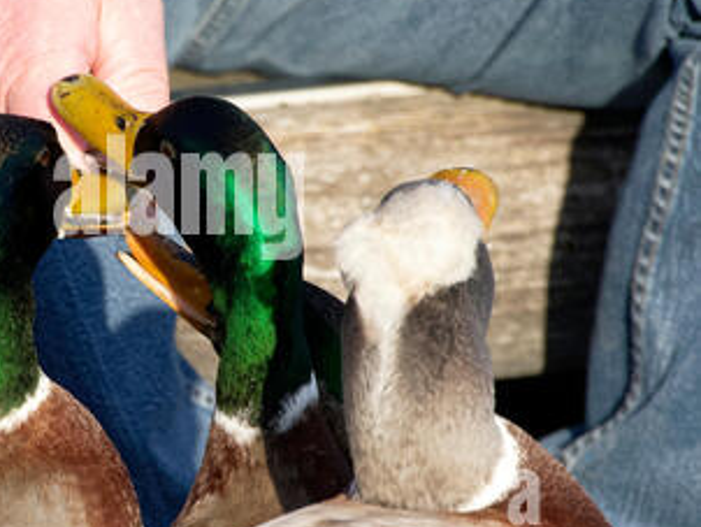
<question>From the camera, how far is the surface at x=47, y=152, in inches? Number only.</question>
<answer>35.2</answer>
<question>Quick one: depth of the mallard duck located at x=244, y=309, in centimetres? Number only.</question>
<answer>90.5</answer>
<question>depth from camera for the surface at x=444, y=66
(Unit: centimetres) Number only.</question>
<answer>125.6</answer>
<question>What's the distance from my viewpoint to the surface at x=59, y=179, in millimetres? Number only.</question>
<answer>900</answer>
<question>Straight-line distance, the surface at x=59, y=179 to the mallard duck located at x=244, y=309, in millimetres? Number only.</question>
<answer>94</answer>
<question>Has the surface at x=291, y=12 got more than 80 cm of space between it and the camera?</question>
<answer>yep</answer>
